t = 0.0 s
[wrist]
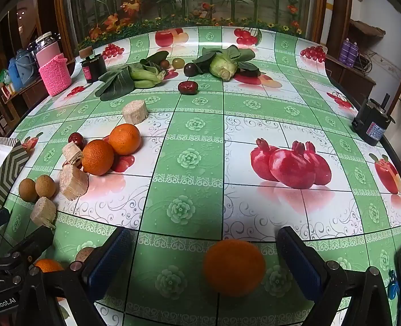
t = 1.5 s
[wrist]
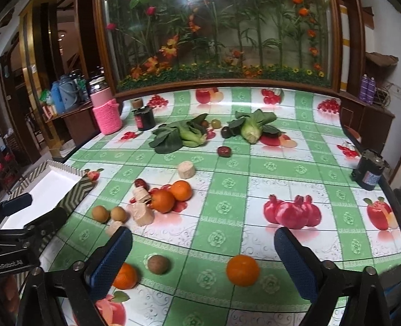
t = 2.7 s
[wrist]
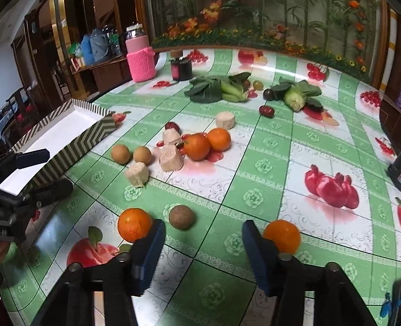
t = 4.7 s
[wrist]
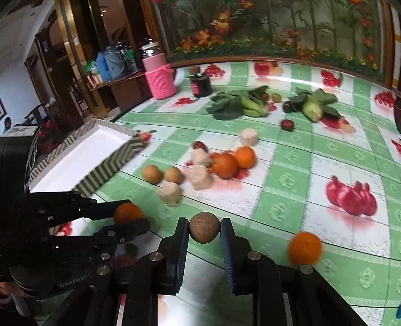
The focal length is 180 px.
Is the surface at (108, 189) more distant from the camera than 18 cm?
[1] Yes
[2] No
1
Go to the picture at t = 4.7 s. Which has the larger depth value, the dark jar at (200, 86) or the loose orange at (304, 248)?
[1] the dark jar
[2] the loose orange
1
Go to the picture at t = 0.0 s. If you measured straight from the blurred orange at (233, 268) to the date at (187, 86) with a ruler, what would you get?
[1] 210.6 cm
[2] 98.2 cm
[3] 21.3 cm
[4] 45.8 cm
3
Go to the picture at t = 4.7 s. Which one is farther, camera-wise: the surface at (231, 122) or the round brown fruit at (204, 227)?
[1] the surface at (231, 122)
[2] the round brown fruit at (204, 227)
1
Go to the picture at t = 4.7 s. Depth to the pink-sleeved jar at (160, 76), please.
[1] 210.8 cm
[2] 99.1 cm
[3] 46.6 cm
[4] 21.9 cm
3
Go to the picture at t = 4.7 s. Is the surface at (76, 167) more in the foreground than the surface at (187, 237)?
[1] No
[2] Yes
1
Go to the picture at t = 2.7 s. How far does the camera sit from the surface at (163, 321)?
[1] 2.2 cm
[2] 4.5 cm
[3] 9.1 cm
3
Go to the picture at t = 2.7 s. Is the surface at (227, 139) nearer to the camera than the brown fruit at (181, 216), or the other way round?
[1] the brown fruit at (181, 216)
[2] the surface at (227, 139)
1
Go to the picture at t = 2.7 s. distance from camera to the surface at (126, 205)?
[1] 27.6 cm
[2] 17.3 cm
2
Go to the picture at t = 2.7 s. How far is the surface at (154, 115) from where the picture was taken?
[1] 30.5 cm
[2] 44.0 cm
1
